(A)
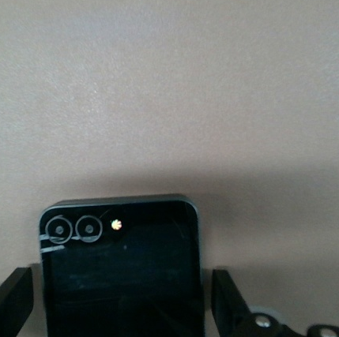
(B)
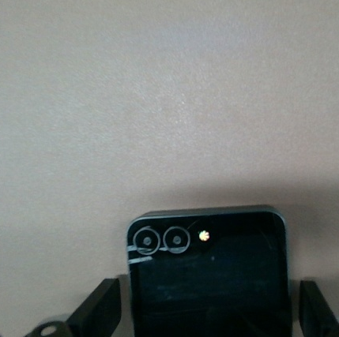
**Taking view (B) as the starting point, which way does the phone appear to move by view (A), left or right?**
left

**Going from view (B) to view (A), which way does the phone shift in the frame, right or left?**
left

